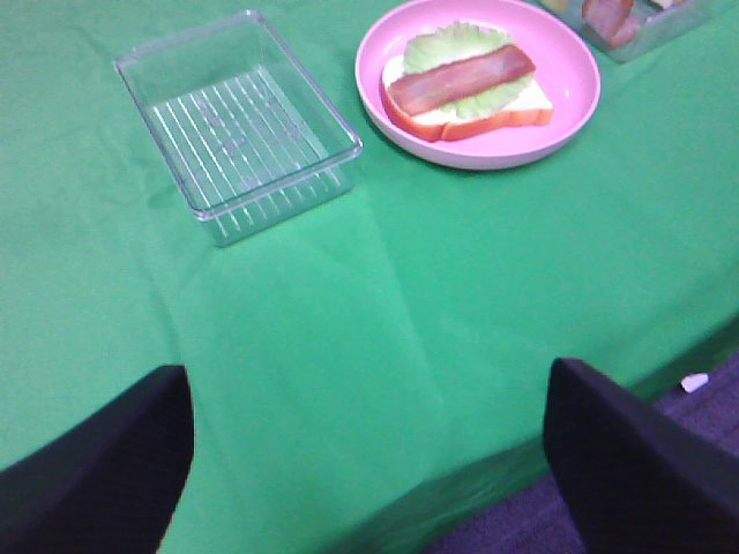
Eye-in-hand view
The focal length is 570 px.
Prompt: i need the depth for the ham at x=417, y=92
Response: 48.0 cm

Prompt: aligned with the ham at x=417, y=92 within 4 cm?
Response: no

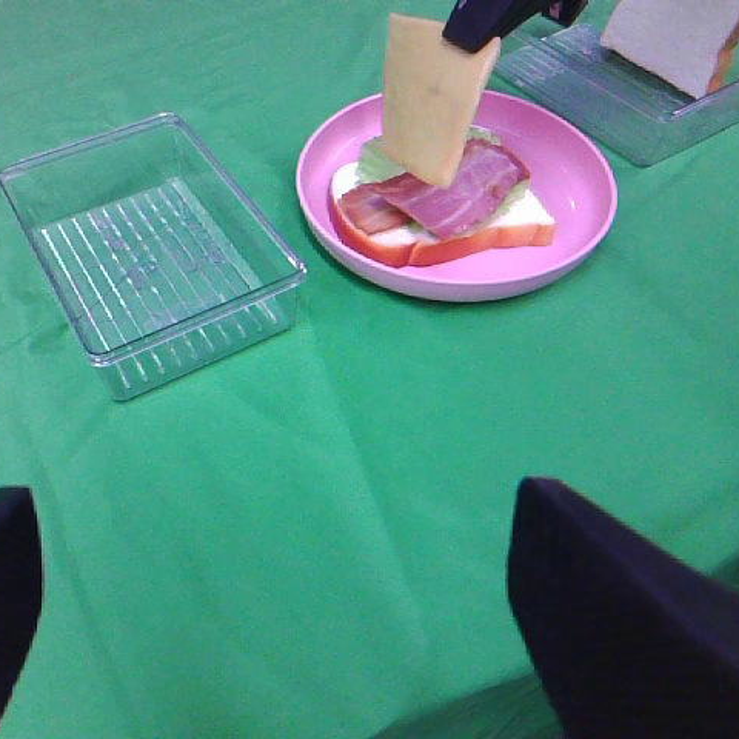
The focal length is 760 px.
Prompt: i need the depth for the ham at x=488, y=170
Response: 51.3 cm

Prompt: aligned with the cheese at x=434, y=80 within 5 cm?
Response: no

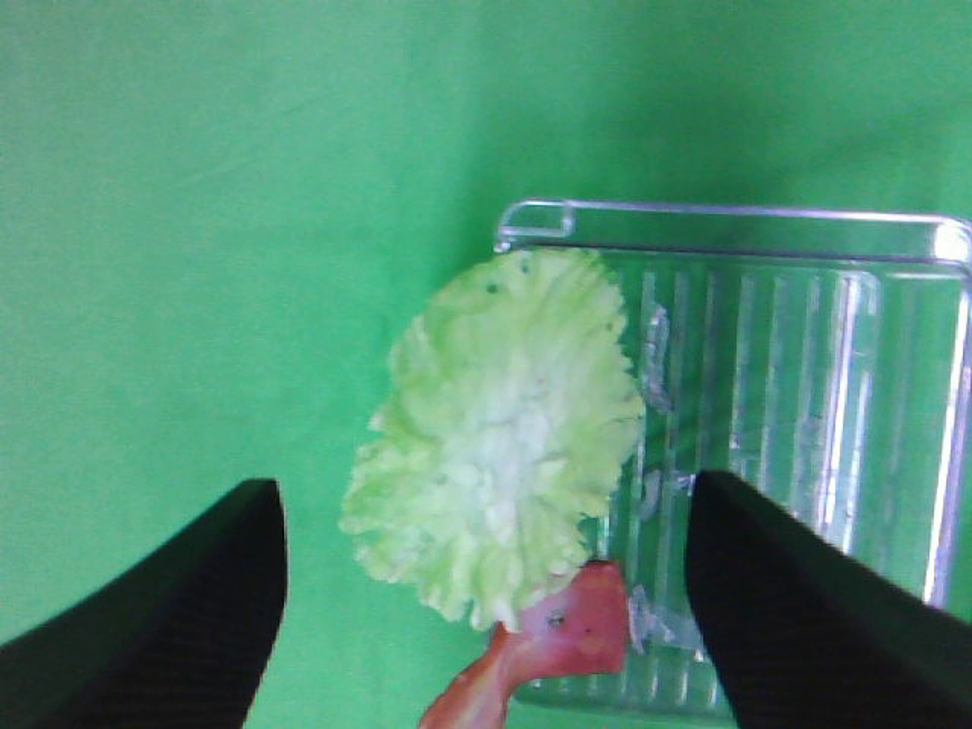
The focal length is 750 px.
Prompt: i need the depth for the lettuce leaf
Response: 21.9 cm

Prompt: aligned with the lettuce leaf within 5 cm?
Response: yes

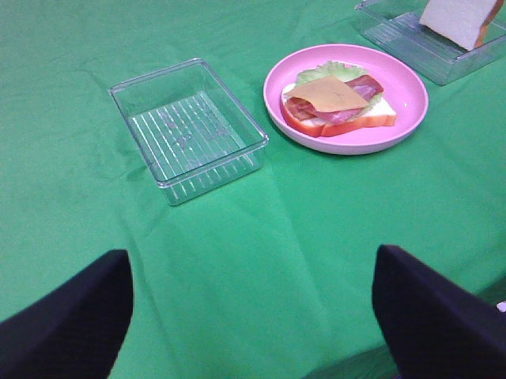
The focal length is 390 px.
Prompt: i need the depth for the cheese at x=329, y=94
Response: 50.7 cm

